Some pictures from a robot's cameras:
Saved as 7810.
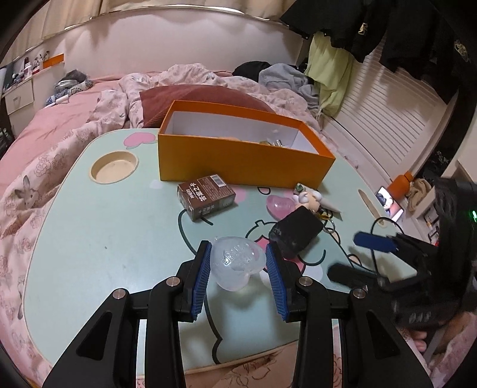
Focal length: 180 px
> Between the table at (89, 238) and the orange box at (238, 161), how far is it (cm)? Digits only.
19.4
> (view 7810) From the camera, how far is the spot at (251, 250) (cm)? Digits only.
13.8
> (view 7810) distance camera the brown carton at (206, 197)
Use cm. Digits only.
19.3
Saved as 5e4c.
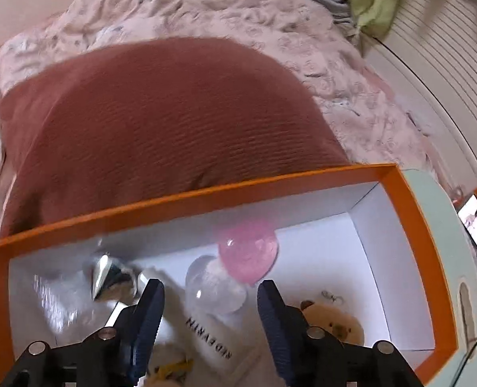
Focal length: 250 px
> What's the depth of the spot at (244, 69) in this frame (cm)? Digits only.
17.3
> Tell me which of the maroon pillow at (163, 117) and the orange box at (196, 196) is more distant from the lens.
maroon pillow
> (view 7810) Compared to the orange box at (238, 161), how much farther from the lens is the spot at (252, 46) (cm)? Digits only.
76.5
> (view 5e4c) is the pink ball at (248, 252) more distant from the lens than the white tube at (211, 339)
Yep.
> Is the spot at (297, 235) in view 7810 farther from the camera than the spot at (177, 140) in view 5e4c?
Yep.
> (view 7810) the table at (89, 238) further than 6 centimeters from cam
Yep.
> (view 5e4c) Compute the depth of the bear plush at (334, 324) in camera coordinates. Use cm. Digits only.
11.9
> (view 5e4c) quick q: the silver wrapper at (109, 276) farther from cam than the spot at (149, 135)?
Nope.
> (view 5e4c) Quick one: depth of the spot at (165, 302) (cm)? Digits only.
13.3
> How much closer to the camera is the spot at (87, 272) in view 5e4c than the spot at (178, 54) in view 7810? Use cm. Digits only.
81.9
